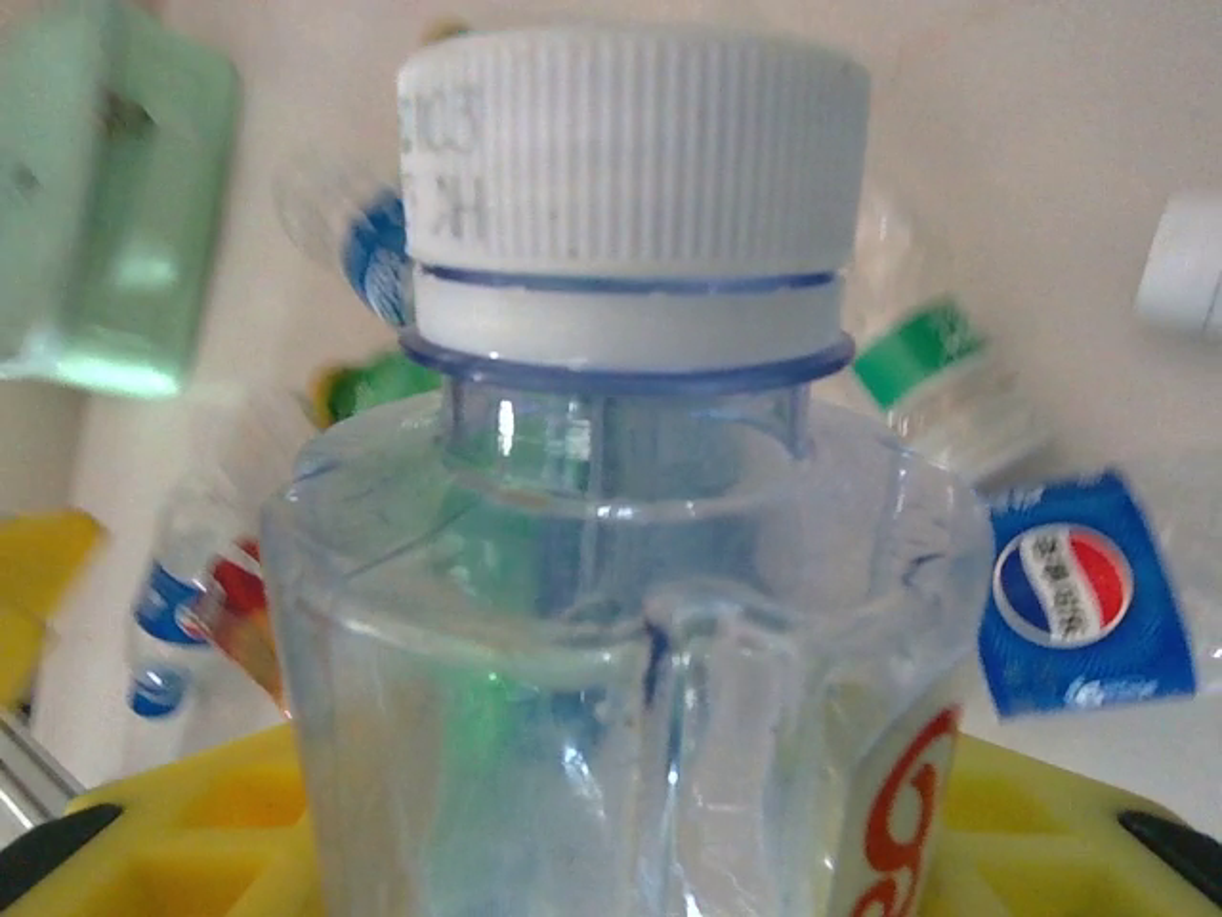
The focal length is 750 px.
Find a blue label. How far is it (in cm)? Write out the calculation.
Pixel: (1083, 625)
Endpoints: (1058, 481), (1093, 708)
Size in pixels = √((1093 - 1058)² + (708 - 481)²) = 230 px
Actual size ≈ 5.3 cm
Distance from the camera = focal length · actual size / size in pixels = 750 · 5.3 / 230 = 17.3 cm
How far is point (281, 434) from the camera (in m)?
0.352
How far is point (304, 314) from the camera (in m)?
0.453
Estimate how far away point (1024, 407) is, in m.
0.202
